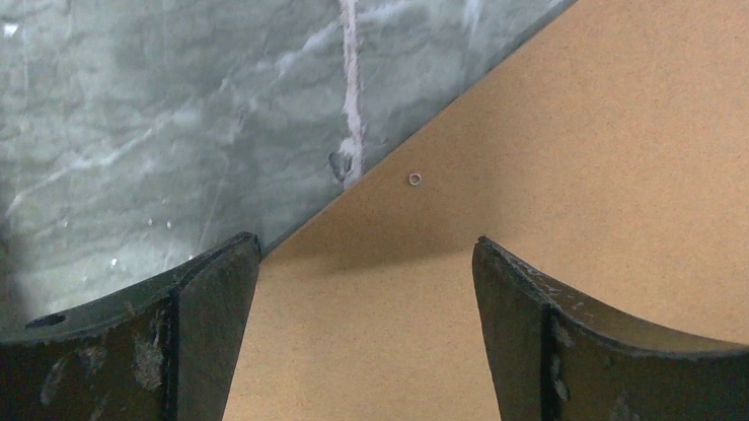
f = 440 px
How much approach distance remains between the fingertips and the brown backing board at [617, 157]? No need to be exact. 3 centimeters.
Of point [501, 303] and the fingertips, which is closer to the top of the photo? The fingertips.
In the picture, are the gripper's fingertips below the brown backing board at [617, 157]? Yes.
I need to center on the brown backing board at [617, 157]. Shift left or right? Right.
